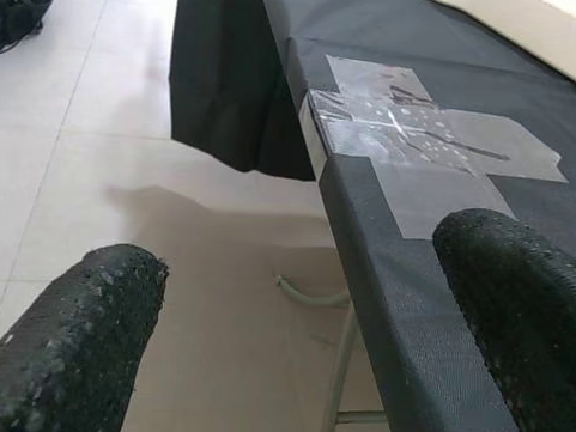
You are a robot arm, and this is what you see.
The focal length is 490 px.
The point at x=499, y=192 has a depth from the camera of 24.2 centimeters.
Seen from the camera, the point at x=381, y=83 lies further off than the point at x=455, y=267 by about 21.2 centimeters.
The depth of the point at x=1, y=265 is 90.8 centimeters.
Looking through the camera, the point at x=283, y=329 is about 95.8 centimeters away.
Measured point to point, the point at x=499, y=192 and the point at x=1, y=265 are 93.5 centimeters apart.
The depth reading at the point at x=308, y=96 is 28.4 centimeters.
